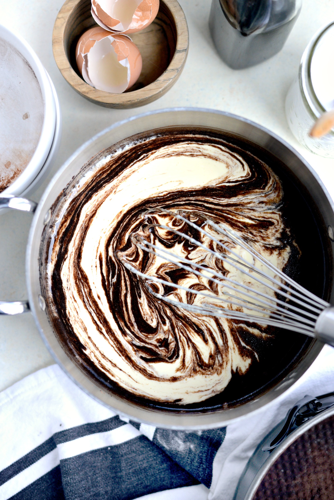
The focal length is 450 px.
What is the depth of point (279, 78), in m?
0.339
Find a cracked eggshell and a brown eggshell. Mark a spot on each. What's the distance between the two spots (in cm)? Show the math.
Cracked eggshell: at (108, 60), depth ≈ 32.4 cm
Brown eggshell: at (119, 48), depth ≈ 31.8 cm
Difference in the image plane ≈ 1.0 cm
Depth difference = 32.4 - 31.8 = 0.6 cm
Total distance = sqrt(difference in the image plane^2 + depth difference^2) = sqrt(1.0^2 + 0.6^2) = 1.2 cm
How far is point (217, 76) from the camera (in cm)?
33.9
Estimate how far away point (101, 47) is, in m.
0.319
